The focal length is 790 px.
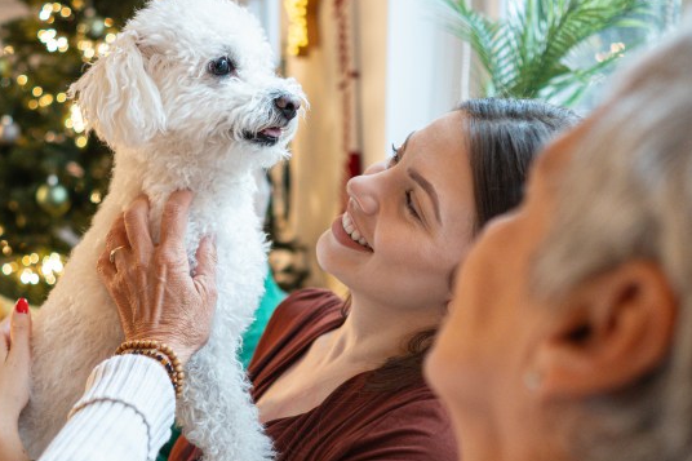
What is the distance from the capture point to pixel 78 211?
10.3 ft

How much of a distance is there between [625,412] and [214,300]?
800mm

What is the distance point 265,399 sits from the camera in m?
1.35

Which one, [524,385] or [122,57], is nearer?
[524,385]

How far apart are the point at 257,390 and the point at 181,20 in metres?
0.68

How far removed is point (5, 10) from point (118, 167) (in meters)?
7.65

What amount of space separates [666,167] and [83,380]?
0.97 meters

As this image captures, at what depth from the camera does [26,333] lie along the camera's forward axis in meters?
1.22

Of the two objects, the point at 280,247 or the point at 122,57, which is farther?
the point at 280,247

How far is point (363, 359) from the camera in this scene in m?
1.20

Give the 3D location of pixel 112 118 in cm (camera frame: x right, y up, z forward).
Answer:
(-38, 18, 125)

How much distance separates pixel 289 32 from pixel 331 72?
0.48 metres

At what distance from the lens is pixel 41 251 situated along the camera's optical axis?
2.99 meters

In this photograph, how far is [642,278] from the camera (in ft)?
1.46

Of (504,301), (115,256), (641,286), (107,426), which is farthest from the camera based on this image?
(115,256)

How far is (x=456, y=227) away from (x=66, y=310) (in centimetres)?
62

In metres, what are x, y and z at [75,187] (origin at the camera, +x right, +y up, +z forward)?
(-1.10, 0.18, 3.11)

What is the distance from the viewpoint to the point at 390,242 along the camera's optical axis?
1133mm

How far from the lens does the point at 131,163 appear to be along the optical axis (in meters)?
1.34

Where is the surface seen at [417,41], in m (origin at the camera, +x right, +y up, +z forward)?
(0.20, 0.53, 2.32)

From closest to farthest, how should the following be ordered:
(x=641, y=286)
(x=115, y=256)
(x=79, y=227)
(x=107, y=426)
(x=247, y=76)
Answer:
(x=641, y=286) → (x=107, y=426) → (x=115, y=256) → (x=247, y=76) → (x=79, y=227)

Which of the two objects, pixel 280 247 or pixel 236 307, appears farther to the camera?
pixel 280 247

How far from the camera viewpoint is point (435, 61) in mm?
2332
